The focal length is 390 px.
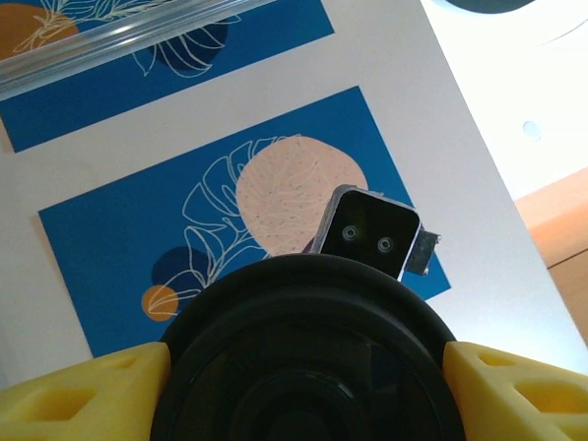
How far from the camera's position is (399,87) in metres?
0.73

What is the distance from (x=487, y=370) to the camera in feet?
0.24

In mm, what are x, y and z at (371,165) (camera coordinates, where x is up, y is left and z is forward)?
(101, -144, 716)

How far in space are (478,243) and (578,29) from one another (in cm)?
112.4

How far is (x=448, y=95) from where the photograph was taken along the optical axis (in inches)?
29.10

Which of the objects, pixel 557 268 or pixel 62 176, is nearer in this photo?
pixel 62 176

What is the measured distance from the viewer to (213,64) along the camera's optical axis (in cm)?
71.6

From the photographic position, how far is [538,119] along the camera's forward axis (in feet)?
4.10

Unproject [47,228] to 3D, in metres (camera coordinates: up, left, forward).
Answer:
(-0.014, 0.422, 0.667)

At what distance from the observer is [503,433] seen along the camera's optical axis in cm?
6.7

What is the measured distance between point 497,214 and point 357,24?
17.87 inches

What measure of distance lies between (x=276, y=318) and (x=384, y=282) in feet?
0.09

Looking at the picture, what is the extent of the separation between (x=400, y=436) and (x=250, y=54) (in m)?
0.74

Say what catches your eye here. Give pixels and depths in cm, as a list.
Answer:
- round black lid [305, 356]: 8.0 cm

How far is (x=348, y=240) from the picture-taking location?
191 millimetres

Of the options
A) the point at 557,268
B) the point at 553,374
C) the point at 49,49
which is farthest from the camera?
the point at 557,268

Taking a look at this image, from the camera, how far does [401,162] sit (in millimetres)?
720

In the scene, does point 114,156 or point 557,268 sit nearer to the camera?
point 114,156
